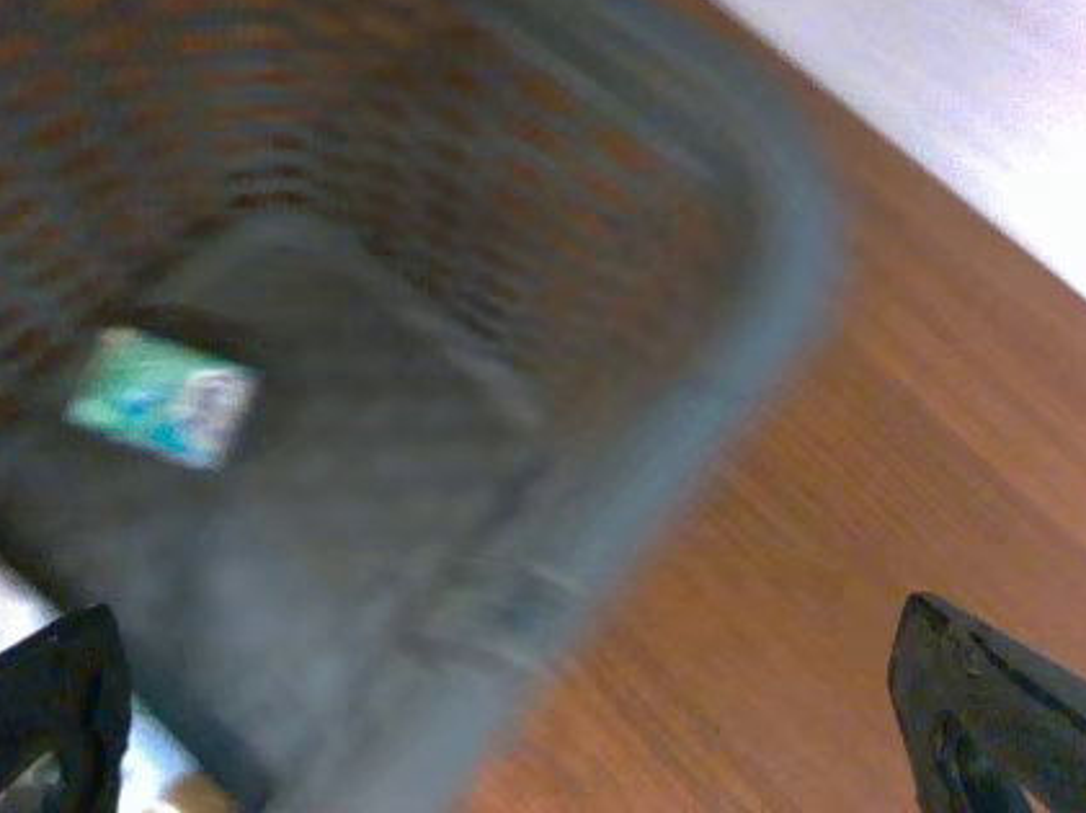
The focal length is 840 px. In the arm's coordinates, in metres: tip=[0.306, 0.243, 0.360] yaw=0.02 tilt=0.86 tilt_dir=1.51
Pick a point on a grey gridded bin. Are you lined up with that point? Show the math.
Grey gridded bin: at (292, 125)
Going straight down, the gripper lands at: (472, 676)
Offset right in the picture ~ -0.089 m
Offset up in the picture ~ 0.257 m
Picture right, in the arm's axes = (cos(yaw), sin(yaw)) = (cos(0.02), sin(0.02)) = (1.000, 0.020)
Picture up, in the arm's axes = (-sin(yaw), cos(yaw)) = (-0.020, 1.000)
Move = offset right * picture right + offset up * picture up = -0.089 * (1.000, 0.020) + 0.257 * (-0.020, 1.000) = (-0.094, 0.255) m
New position = tip + move = (0.306, 0.243) + (-0.094, 0.255) = (0.212, 0.498) m
Distance to move = sqrt((-0.094)**2 + 0.255**2) = 0.272 m
Lined up (within 0.02 m)? 0.272 >= 0.02, so no
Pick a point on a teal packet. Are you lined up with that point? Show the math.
Teal packet: at (166, 398)
Going straight down, the gripper lands at: (472, 676)
Offset right in the picture ~ -0.154 m
Offset up in the picture ~ 0.142 m
Picture right, in the arm's axes = (cos(yaw), sin(yaw)) = (cos(0.02), sin(0.02)) = (1.000, 0.020)
Picture up, in the arm's axes = (-sin(yaw), cos(yaw)) = (-0.020, 1.000)
Move = offset right * picture right + offset up * picture up = -0.154 * (1.000, 0.020) + 0.142 * (-0.020, 1.000) = (-0.157, 0.139) m
New position = tip + move = (0.306, 0.243) + (-0.157, 0.139) = (0.149, 0.382) m
Distance to move = sqrt((-0.157)**2 + 0.139**2) = 0.210 m
Lined up (within 0.02 m)? 0.210 >= 0.02, so no
